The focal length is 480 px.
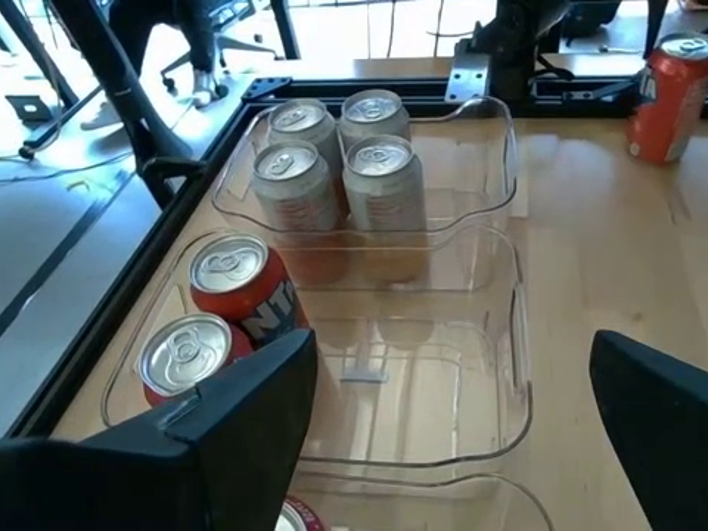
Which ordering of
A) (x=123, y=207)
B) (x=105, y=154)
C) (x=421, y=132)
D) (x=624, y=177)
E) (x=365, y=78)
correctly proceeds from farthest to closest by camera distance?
1. (x=105, y=154)
2. (x=123, y=207)
3. (x=365, y=78)
4. (x=421, y=132)
5. (x=624, y=177)

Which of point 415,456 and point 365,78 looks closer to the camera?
point 415,456

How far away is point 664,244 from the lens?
43.6 cm

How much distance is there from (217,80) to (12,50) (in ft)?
5.63

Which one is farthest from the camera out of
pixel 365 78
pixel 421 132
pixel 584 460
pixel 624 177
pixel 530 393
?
pixel 365 78

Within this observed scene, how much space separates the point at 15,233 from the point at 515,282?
2.40 m

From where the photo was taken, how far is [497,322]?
1.339ft

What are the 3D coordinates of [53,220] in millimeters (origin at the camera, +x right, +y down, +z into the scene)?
(-1323, -199, 2221)

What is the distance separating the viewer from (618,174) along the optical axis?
514mm

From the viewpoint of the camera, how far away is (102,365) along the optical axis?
449mm

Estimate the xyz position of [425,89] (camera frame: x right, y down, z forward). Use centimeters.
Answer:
(10.3, -25.1, 67.6)

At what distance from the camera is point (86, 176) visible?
7.977 feet

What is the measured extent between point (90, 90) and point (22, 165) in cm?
70.1

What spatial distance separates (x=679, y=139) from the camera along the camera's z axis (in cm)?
48.2

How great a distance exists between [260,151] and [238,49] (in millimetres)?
2977

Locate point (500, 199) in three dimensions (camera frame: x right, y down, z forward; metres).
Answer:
(0.163, -0.073, 0.517)

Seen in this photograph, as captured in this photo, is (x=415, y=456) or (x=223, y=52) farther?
(x=223, y=52)

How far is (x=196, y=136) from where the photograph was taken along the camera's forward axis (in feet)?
8.44

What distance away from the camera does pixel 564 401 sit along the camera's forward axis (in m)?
0.35

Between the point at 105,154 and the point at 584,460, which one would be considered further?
the point at 105,154

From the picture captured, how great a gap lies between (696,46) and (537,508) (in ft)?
1.45

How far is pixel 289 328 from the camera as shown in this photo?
1.167 ft

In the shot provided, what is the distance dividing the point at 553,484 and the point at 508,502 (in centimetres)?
3.4
